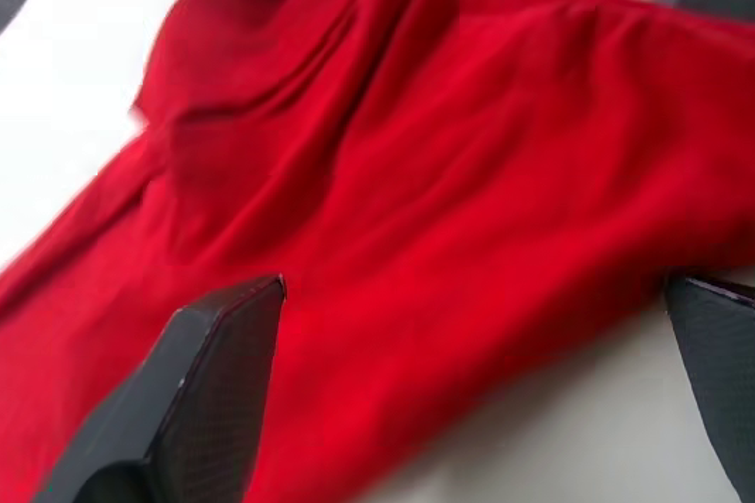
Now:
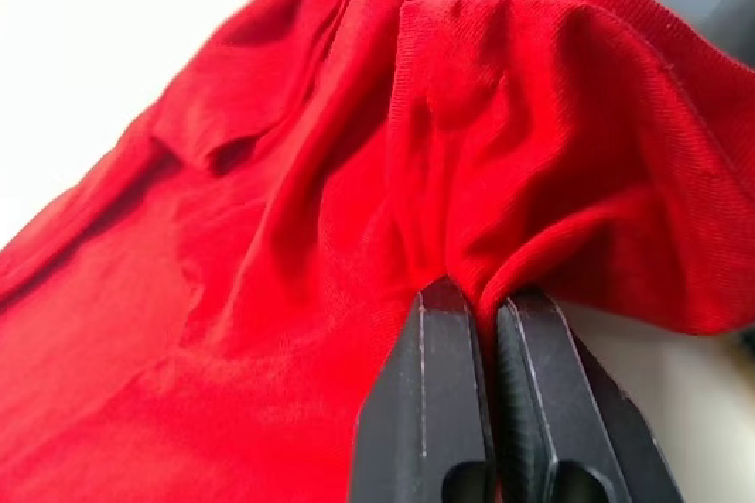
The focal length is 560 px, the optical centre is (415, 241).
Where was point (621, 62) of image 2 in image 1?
moved
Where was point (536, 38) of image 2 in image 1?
moved
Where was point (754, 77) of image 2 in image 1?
moved
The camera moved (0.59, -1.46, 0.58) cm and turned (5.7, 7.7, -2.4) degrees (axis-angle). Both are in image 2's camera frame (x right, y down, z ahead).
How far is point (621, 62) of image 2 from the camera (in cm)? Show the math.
Match in image 1: it moved, so can't triangulate
Estimated depth ≈ 7.9 cm
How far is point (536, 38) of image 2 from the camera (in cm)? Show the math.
Match in image 1: it moved, so can't triangulate
Estimated depth ≈ 8.0 cm
